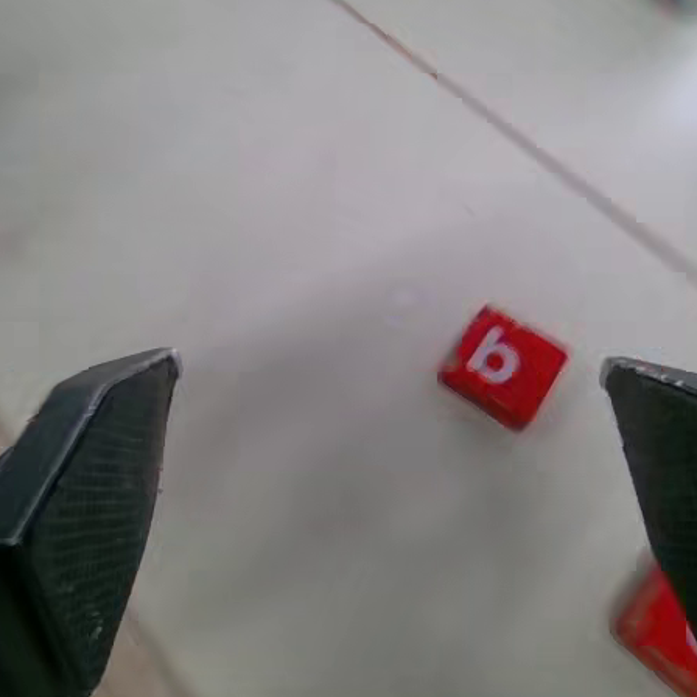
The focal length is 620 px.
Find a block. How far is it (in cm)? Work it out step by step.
Position in the image: (501, 366)
Edges: (459, 342), (547, 393)
Span in pixels = sqrt((547 - 459)^2 + (393 - 342)^2) = 102 px
Physical span ≈ 2.9 cm
Distance from the camera = focal length * physical span / span in pixels = 620 * 2.9 / 102 = 17.6 cm
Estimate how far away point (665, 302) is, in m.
0.21
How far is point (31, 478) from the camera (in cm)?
6.3
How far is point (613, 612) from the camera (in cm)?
14.9
